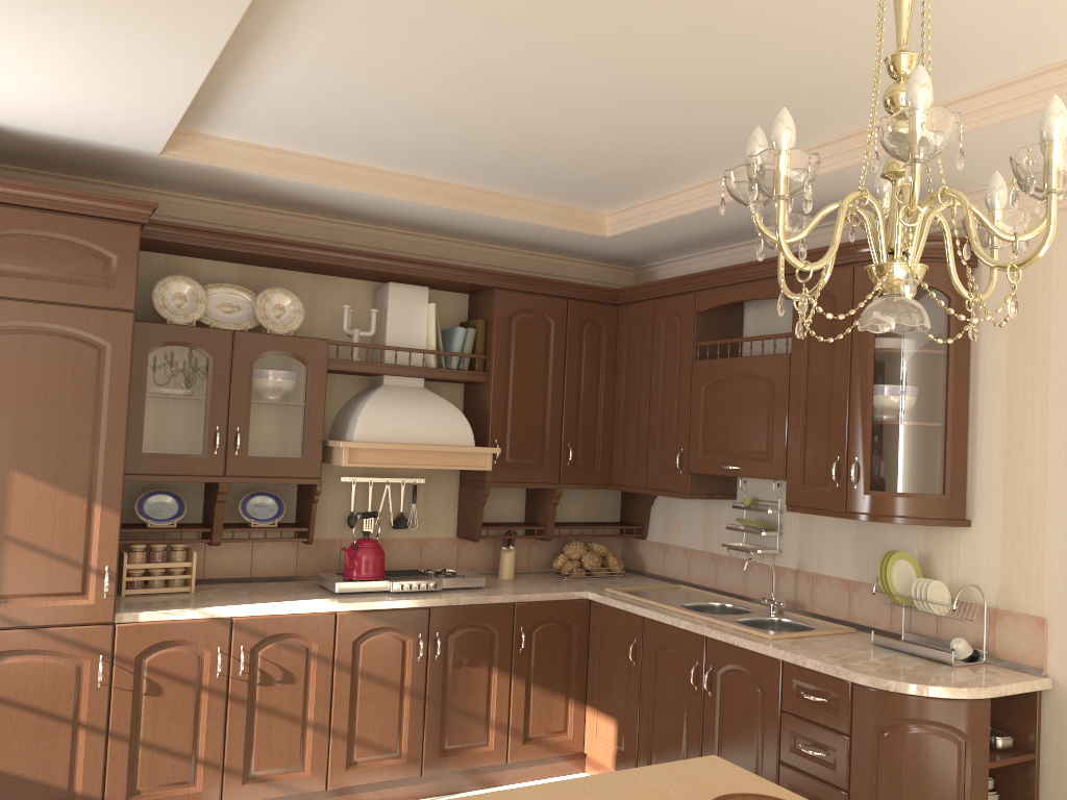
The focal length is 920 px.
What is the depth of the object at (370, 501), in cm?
434.6
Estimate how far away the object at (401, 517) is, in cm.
443.7
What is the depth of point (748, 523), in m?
4.082
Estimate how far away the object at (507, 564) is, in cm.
459.2
